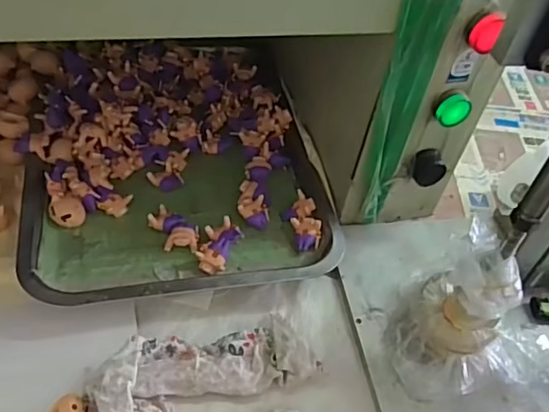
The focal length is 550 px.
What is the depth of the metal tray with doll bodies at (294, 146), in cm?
52.3
